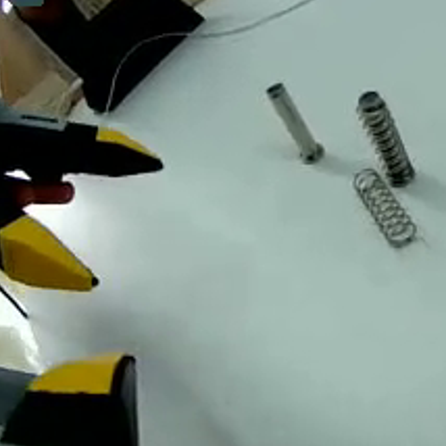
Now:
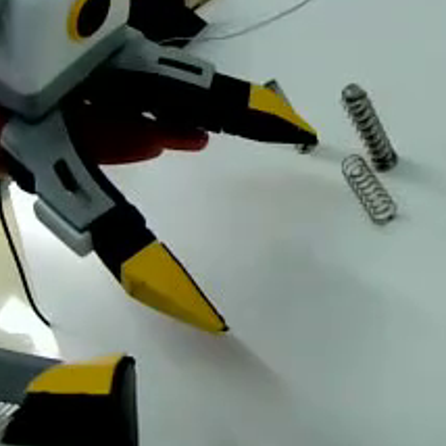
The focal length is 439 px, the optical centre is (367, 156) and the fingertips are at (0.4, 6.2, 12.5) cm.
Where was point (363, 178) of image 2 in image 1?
[378, 194]
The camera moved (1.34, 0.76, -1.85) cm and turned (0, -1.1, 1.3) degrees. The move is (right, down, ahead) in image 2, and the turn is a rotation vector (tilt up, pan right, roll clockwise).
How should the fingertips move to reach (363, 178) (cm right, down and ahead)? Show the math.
Match in image 1: (378, 194)
Lens distortion: small
Without the rotation = (378, 194) rotated by (0, 1.1, -1.3) degrees = (387, 194)
Parallax in x = 387 - 363 = 24 px
Pixels from centre = 387 - 367 = 20 px
Depth = (focal length * move right - pixels from centre * move ahead) / parallax = (439 * 1.34 - 20 * (-1.85)) / 24 = (588.26 - (-37)) / 24 = 625.26 / 24 = 26.1 cm
Right of the camera = (x - centre x) * depth / focal length = (363 - 367) * 26.1 / 439 = -0.2 cm
Down from the camera = (y - centre y) * depth / focal length = (178 - 156) * 26.1 / 439 = 1.3 cm
Offset = (right, down, depth) - fingertips = (-0.2, 1.3, 26.1) - (0.4, 6.2, 12.5) = (-0.6, -4.9, 13.6) cm
Would the fingertips close on that exact spot? no
